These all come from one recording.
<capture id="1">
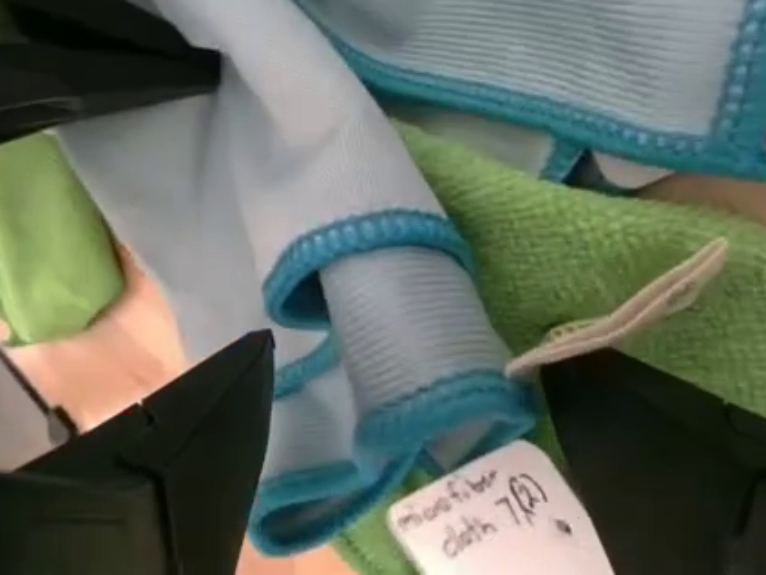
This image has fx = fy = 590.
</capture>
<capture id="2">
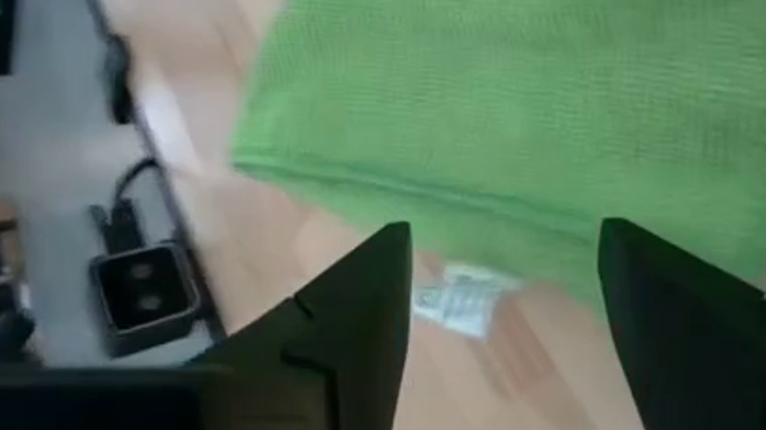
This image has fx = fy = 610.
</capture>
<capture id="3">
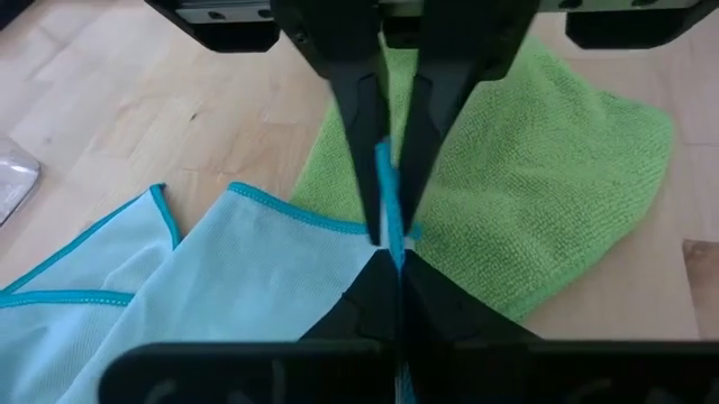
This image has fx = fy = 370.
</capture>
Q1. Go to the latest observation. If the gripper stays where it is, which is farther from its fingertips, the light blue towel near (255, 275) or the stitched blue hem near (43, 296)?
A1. The stitched blue hem.

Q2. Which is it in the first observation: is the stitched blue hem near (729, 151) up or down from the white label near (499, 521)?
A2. Up.

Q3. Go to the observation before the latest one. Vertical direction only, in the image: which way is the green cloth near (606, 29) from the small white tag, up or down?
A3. Up.

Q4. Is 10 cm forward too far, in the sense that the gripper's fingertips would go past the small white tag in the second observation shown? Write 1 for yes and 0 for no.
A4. 1

